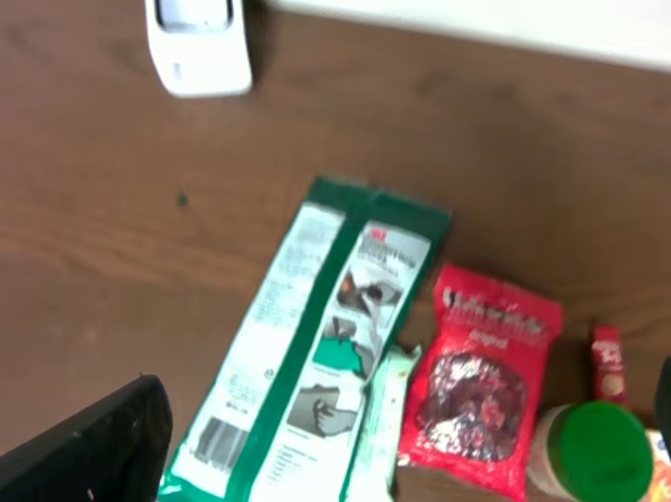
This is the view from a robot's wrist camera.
Query: distance from fingertips to the red snack bag located at <473, 399>?
Result: 30.1 cm, roughly.
Query: What is the full left/right, up/down, forward/back move of the jaws toward the package located at <265, 449>?
Result: 9.9 cm left, 21.4 cm down and 17.7 cm forward from the fingertips.
